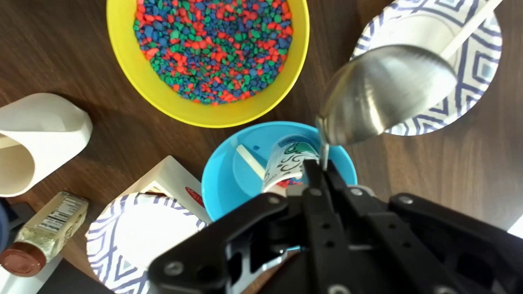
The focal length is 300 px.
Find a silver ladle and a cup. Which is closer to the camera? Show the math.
Silver ladle: pixel (386, 92), depth ≈ 12.7 cm
Cup: pixel (288, 163), depth ≈ 29.1 cm
Compare the depths: 12.7 < 29.1
Closer to the camera: silver ladle
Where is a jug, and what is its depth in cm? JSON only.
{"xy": [57, 147], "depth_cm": 29.1}
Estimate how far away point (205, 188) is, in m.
0.34
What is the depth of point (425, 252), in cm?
8.4
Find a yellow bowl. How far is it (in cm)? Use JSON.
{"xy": [212, 116], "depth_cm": 30.9}
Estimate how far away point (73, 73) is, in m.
0.34
